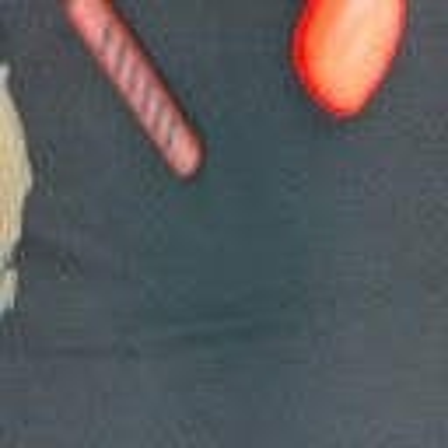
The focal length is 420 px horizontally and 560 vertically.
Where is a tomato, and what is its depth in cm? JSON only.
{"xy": [351, 50], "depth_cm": 22.4}
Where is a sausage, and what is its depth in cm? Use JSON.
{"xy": [134, 85], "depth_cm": 25.3}
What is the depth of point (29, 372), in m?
0.326
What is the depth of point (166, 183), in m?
0.280
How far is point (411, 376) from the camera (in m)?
0.325
